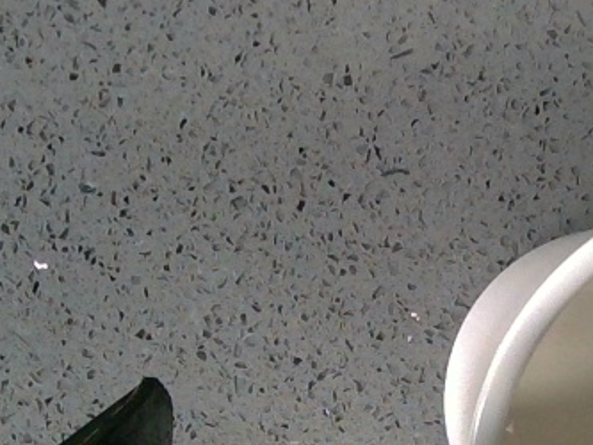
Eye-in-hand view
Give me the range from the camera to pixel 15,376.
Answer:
approx. 18.9 cm
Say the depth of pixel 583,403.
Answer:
approx. 16.9 cm
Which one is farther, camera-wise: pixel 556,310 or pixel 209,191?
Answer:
pixel 209,191
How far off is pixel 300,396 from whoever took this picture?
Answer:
approx. 17.9 cm
